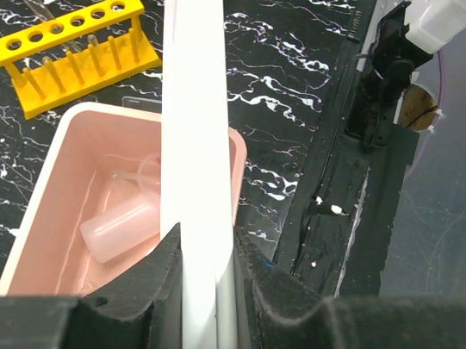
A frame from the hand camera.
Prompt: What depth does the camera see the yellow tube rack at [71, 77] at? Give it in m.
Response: ~0.596 m

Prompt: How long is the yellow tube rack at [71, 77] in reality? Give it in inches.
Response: ~8.6 in

